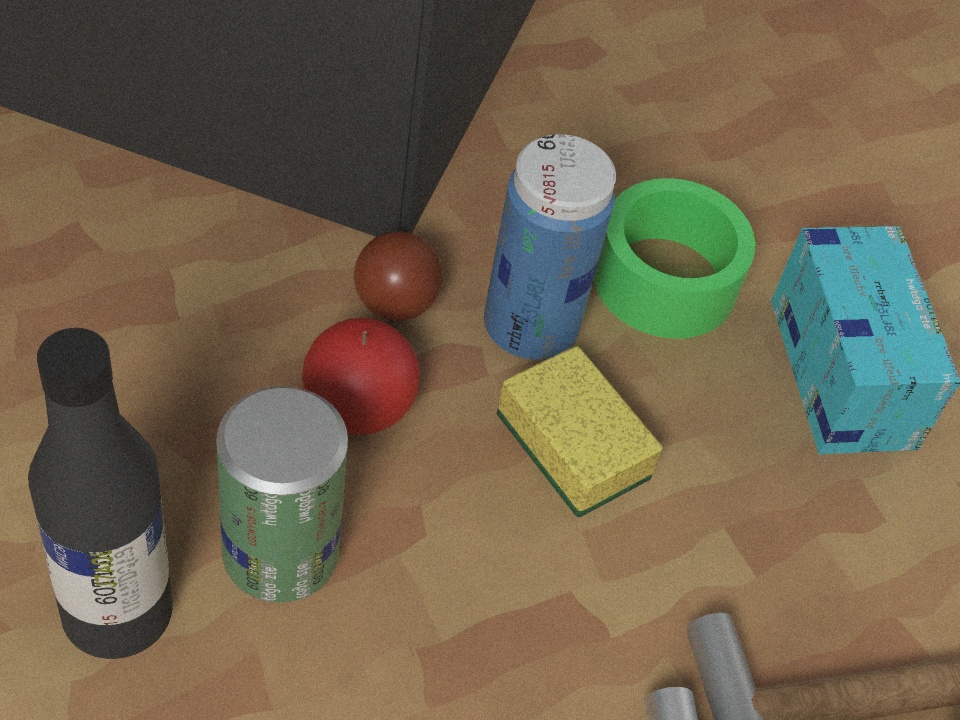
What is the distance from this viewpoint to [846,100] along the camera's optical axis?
1.13 meters

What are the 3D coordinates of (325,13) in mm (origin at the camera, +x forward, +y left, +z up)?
(861, 90, 202)

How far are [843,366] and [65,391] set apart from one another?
0.47 m

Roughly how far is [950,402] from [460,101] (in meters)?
0.38

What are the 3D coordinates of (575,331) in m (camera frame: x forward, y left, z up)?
(0.938, -0.061, 0.018)

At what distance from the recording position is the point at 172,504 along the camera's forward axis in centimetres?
85.4

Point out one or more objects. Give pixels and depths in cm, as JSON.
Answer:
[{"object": "box", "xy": [863, 340], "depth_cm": 89.0}, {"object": "can", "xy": [281, 492], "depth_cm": 72.9}]

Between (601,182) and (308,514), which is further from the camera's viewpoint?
(601,182)

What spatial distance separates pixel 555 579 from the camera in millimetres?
853

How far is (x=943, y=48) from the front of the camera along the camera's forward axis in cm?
118.5

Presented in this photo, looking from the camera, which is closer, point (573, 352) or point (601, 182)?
point (601, 182)

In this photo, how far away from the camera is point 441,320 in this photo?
958 mm

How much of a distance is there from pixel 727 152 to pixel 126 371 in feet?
1.52

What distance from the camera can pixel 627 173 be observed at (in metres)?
1.06

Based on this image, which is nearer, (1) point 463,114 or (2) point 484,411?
(2) point 484,411

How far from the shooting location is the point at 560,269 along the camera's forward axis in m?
0.87

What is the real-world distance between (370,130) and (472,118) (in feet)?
0.55

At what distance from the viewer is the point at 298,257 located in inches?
38.44
